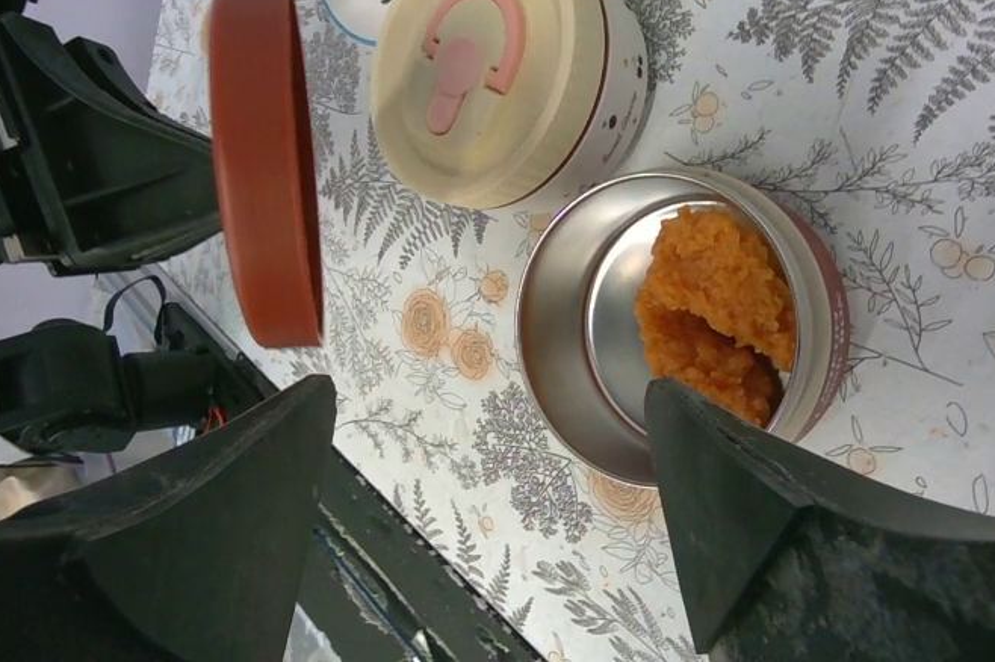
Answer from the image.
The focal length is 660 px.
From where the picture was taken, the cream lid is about 25.9 cm away.
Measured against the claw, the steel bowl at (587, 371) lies right.
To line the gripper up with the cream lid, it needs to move 0.1 cm right.
